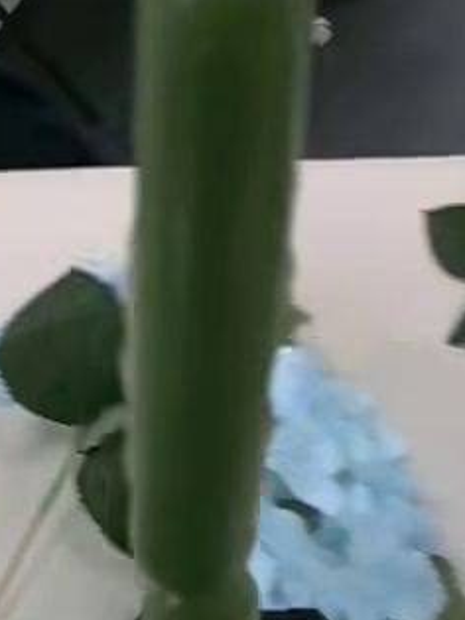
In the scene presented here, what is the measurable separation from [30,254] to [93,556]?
0.995 feet

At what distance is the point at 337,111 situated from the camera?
5.678 ft

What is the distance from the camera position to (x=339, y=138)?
5.527 feet

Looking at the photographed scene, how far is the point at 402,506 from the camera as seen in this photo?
383 millimetres

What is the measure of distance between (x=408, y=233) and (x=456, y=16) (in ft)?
4.638

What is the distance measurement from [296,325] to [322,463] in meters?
0.153

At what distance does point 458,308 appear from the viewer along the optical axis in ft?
1.468

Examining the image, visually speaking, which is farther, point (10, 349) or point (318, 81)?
point (318, 81)

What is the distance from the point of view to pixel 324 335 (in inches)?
19.06

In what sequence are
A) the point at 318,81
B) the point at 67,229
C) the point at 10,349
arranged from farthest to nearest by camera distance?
the point at 318,81 → the point at 67,229 → the point at 10,349

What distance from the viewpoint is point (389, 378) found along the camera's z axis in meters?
0.445

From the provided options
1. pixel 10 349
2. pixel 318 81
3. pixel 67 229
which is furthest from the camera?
pixel 318 81

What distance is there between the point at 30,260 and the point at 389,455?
0.408 m

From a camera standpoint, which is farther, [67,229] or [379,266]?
[67,229]

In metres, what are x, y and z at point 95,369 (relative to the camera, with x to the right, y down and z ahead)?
(-0.083, 0.035, 0.470)

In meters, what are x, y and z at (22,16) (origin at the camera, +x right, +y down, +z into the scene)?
(-0.815, -1.142, 2.906)

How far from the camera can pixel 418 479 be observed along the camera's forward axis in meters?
0.406

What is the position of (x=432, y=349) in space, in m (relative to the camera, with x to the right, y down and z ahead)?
(0.112, 0.021, 0.442)

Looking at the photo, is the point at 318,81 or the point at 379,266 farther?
the point at 318,81

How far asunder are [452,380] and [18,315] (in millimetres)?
260

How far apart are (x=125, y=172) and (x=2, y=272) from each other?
14.3 cm

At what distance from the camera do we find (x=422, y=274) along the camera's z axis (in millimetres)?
470

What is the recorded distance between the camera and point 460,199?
1.598 feet
